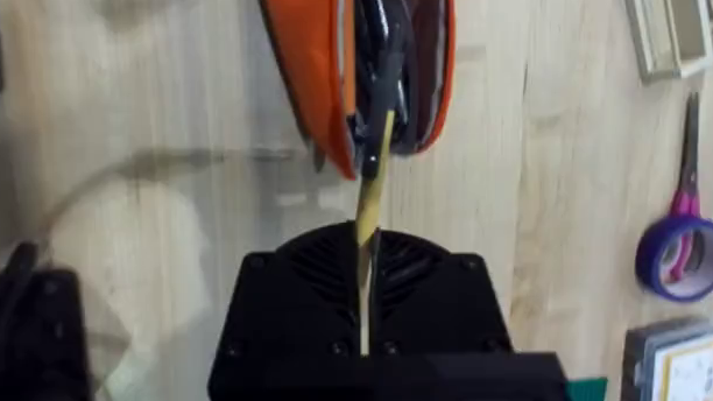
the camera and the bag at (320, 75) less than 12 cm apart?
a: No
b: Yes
a: No

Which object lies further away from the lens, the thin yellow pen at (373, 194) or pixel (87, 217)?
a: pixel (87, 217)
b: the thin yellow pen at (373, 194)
a: pixel (87, 217)

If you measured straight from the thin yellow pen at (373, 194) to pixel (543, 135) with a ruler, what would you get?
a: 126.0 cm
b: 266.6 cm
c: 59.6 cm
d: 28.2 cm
d: 28.2 cm

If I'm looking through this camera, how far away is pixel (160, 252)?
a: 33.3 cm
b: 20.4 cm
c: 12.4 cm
a: 33.3 cm

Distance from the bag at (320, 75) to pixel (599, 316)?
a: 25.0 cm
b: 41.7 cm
b: 41.7 cm

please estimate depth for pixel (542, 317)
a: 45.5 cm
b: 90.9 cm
a: 45.5 cm

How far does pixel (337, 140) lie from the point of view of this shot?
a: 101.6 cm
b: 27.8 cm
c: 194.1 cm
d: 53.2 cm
b: 27.8 cm

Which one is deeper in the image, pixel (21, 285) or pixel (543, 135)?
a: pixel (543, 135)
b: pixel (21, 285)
a: pixel (543, 135)

